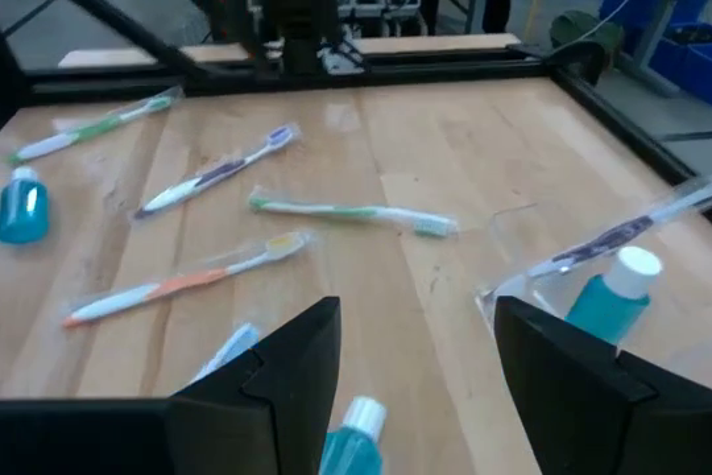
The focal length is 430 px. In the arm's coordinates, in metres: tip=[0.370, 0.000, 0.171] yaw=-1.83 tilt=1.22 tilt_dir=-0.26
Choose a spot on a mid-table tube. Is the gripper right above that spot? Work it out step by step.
Mid-table tube: pixel (348, 436)
Where the gripper would land: below the image
Offset right in the image: about -0.027 m
Offset up in the image: about 0.035 m
Image right, in the arm's axes = (cos(yaw), sin(yaw)) = (cos(-1.83), sin(-1.83)) = (-0.256, -0.967)
Image up, in the arm's axes = (-sin(yaw), cos(yaw)) = (0.967, -0.256)
Move = offset right * image right + offset up * image up = -0.027 * (-0.256, -0.967) + 0.035 * (0.967, -0.256) = (0.041, 0.017) m
New position = tip + move = (0.370, 0.000) + (0.041, 0.017) = (0.411, 0.017) m
Length of the move = sqrt(0.041^2 + 0.017^2) = 0.044 m
Lined up (within 0.02 m)? 0.044 >= 0.02, so no
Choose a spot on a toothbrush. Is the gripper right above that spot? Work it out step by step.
Toothbrush: pixel (691, 198)
Where the gripper would land: below the image
Offset right in the image: about 0.160 m
Offset up in the image: about 0.117 m
Image right, in the arm's axes = (cos(yaw), sin(yaw)) = (cos(-1.83), sin(-1.83)) = (-0.256, -0.967)
Image up, in the arm's axes = (-sin(yaw), cos(yaw)) = (0.967, -0.256)
Move = offset right * image right + offset up * image up = 0.160 * (-0.256, -0.967) + 0.117 * (0.967, -0.256) = (0.072, -0.185) m
New position = tip + move = (0.370, 0.000) + (0.072, -0.185) = (0.442, -0.185) m
Length of the move = sqrt(0.072^2 + (-0.185)^2) = 0.199 m
Lined up (within 0.02 m)? 0.199 >= 0.02, so no
